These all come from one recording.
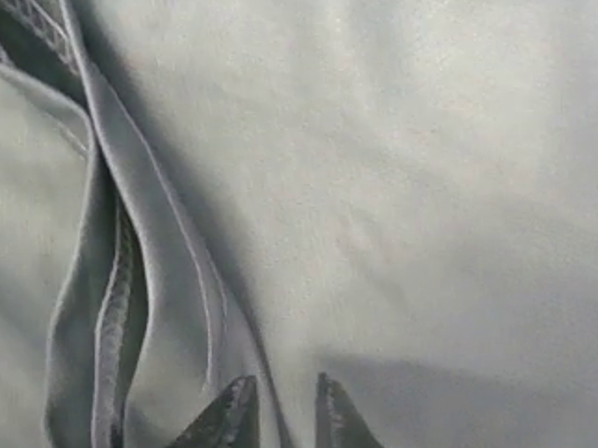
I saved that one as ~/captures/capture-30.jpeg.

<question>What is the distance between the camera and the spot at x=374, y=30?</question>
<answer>~14.9cm</answer>
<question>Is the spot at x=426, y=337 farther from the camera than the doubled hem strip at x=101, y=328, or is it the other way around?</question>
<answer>The doubled hem strip at x=101, y=328</answer>
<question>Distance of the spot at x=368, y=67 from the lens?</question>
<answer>~15.0cm</answer>
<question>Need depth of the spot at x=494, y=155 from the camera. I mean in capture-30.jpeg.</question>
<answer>~14.5cm</answer>
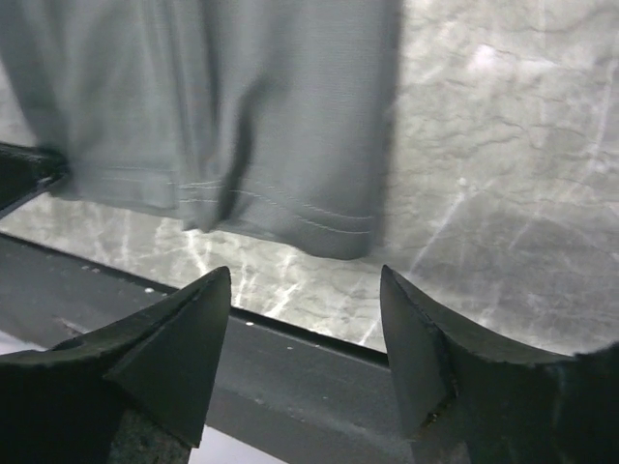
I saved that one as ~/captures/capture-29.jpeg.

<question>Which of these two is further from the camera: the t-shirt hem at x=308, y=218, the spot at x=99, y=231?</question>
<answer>The spot at x=99, y=231</answer>
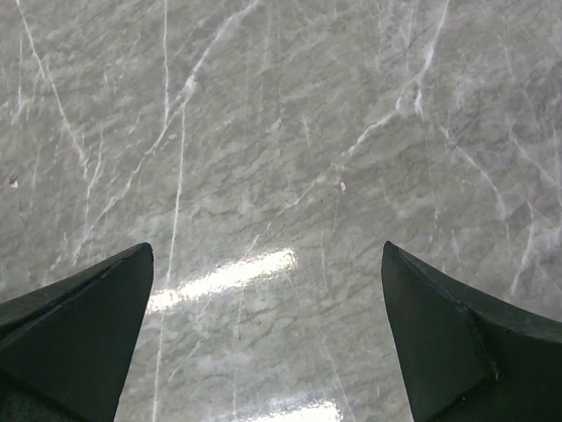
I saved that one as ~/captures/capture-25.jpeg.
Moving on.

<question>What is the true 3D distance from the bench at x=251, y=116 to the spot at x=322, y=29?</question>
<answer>~10.2cm</answer>
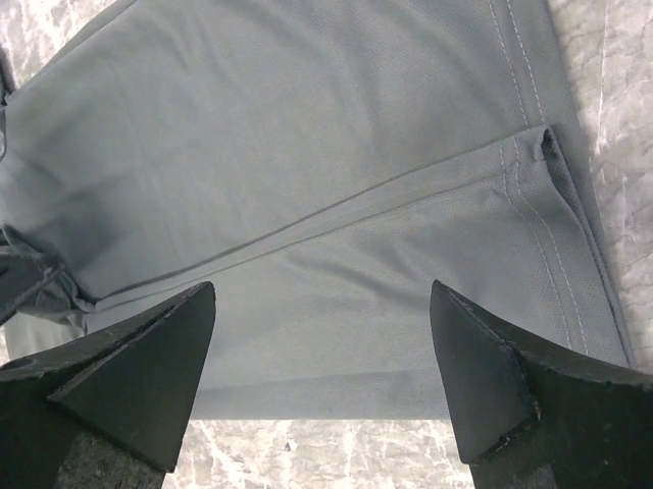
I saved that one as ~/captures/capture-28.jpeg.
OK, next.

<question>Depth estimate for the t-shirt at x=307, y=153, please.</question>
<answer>~22.6cm</answer>
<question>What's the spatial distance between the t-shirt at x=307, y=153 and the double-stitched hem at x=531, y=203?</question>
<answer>~11.8cm</answer>
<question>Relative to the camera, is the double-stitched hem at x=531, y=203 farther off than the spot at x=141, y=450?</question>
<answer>Yes</answer>
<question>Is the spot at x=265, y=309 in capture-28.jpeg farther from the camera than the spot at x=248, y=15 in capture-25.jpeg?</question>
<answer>No</answer>
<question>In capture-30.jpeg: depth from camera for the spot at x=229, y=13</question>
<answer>~15.8cm</answer>
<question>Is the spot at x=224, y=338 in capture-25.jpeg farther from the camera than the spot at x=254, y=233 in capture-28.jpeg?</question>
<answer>Yes</answer>
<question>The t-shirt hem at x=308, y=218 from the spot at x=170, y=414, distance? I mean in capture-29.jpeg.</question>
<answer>~9.7cm</answer>
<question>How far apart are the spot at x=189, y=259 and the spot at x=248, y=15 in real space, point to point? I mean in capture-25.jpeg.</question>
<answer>~24.1cm</answer>
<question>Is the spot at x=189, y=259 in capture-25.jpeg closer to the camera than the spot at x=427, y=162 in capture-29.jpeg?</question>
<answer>No</answer>
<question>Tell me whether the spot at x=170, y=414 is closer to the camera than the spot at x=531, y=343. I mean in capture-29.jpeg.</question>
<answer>Yes</answer>
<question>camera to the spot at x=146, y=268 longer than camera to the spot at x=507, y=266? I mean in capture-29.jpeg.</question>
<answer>Yes</answer>
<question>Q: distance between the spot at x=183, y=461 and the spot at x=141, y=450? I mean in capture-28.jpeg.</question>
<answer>~33.6cm</answer>
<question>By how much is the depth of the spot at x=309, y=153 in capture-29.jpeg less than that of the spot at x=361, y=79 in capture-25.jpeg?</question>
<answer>18.6cm</answer>
